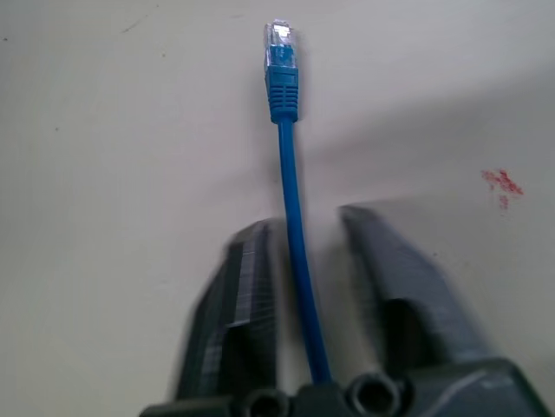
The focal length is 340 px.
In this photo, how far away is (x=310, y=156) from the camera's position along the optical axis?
11.2cm

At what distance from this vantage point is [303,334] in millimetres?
95

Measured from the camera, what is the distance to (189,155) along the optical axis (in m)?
0.12

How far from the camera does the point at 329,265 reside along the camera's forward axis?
4.03 inches

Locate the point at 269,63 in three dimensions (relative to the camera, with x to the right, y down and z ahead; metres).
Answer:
(-0.001, -0.044, 0.103)

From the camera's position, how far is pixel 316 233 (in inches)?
4.16

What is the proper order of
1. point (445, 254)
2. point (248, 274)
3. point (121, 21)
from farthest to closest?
point (121, 21)
point (445, 254)
point (248, 274)

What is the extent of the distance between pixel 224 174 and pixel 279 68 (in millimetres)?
39

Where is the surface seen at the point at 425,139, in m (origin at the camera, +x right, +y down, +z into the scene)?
(0.048, -0.021, 0.107)

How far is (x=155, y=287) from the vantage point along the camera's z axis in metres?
0.12

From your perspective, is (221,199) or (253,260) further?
(221,199)

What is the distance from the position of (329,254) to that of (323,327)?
0.02m

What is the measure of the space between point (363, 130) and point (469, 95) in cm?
3.5

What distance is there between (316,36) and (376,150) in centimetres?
4.7

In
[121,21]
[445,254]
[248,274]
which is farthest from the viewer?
[121,21]

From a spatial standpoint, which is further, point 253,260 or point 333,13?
point 333,13

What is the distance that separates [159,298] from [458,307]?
0.09m

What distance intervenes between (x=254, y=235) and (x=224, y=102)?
0.06 m

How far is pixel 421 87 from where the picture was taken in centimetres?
11.1

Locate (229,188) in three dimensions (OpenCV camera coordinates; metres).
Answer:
(-0.015, -0.006, 0.117)

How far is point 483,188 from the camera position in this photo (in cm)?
10.2

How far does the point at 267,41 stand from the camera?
119 mm

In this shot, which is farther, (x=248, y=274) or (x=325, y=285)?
(x=325, y=285)
